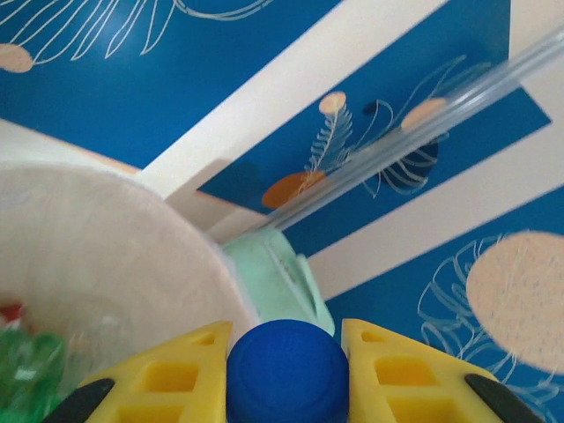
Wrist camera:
distance from the mint green zip case at x=282, y=282 to point x=256, y=131 (metres)? 0.261
the camera and point x=188, y=40 more than 0.2 metres apart? (yes/no) yes
I wonder if point x=112, y=211 is further away from the camera than point x=248, y=152. (yes/no) no
How far does the camera sit from the mint green zip case at x=282, y=282 (metres)? 0.584
